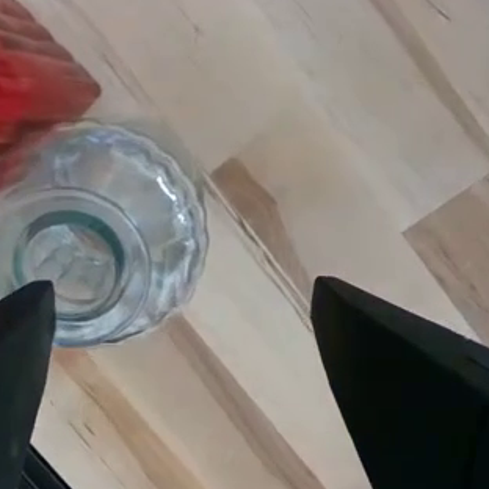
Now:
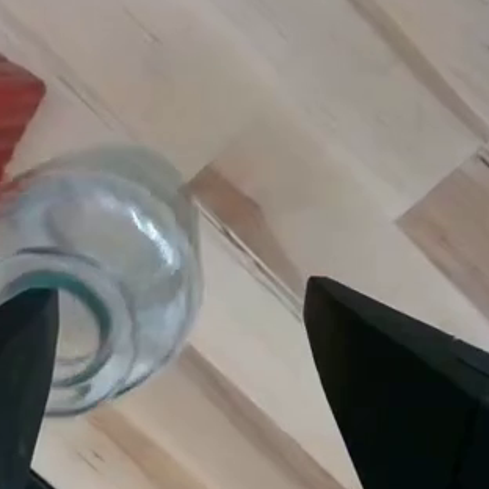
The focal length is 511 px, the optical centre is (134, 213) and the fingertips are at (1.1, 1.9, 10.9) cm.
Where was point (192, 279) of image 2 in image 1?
[199, 250]
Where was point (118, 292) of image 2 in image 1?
[136, 237]
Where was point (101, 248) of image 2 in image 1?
[126, 197]
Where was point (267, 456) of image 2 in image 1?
[253, 448]
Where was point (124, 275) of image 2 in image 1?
[143, 227]
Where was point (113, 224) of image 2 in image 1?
[140, 180]
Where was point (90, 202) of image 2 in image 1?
[121, 156]
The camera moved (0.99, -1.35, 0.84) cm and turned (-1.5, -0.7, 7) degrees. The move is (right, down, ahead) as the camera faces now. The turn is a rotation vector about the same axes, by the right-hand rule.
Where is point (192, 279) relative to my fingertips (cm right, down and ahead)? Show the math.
Same point in image 1: (199, 250)
Lens distortion: small
Corrected for the turn = (199, 250) rotated by (1.5, 0.7, -7) degrees = (208, 228)
Parallax in y = 228 - 279 = -51 px
Pixels from centre = 228 - 213 = 15 px
Depth = (focal length * move down - pixels from centre * move ahead) / parallax = (511 * (-1.35) - 15 * 0.84) / (-51) = (-689.85 - 12.6) / (-51) = -702.45 / (-51) = 13.8 cm
Right of the camera = (x - centre x) * depth / focal length = (192 - 134) * 13.8 / 511 = 1.6 cm
Down from the camera = (y - centre y) * depth / focal length = (279 - 213) * 13.8 / 511 = 1.8 cm
Offset = (right, down, depth) - fingertips = (1.6, 1.8, 13.8) - (1.1, 1.9, 10.9) = (0.5, -0.1, 2.9) cm
Would closing now pinch that exact spot? no
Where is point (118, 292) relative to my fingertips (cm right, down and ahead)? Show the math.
Same point in image 1: (136, 237)
Lens distortion: small
Corrected for the turn = (136, 237) rotated by (1.5, 0.7, -7) degrees = (144, 223)
Parallax in y = 223 - 292 = -69 px
Pixels from centre = 223 - 213 = 10 px
Depth = (focal length * move down - pixels from centre * move ahead) / parallax = (511 * (-1.35) - 10 * 0.84) / (-69) = (-689.85 - 8.4) / (-69) = -698.25 / (-69) = 10.1 cm
Right of the camera = (x - centre x) * depth / focal length = (118 - 134) * 10.1 / 511 = -0.3 cm
Down from the camera = (y - centre y) * depth / focal length = (292 - 213) * 10.1 / 511 = 1.6 cm
Offset = (right, down, depth) - fingertips = (-0.3, 1.6, 10.1) - (1.1, 1.9, 10.9) = (-1.4, -0.3, -0.8) cm
Would closing now pinch that exact spot? yes
